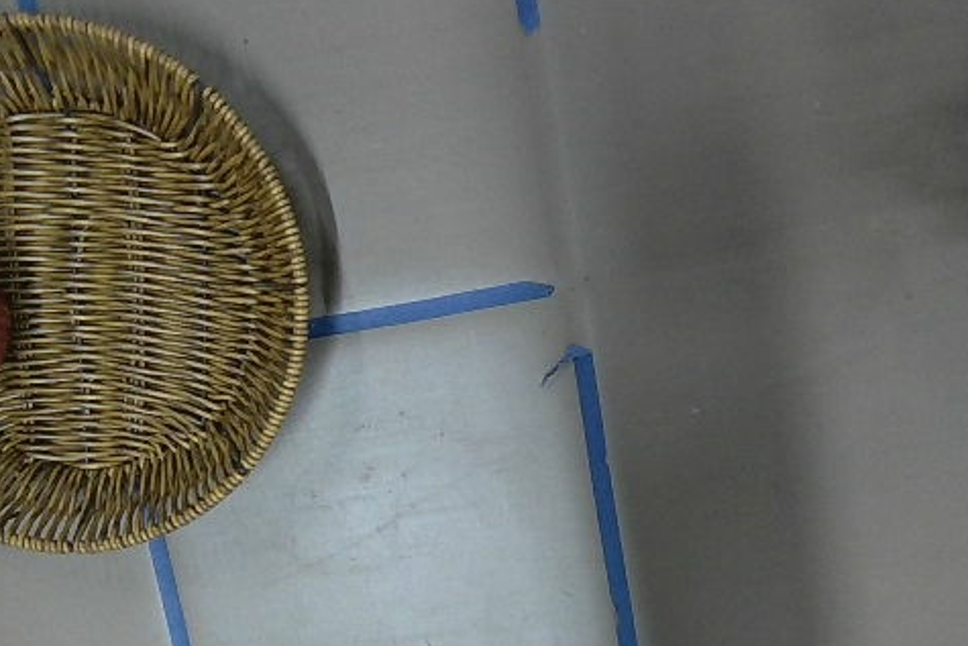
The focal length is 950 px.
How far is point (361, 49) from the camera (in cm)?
44.9
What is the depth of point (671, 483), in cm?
47.7
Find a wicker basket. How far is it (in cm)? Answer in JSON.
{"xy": [49, 147], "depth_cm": 45.6}
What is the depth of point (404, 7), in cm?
44.5
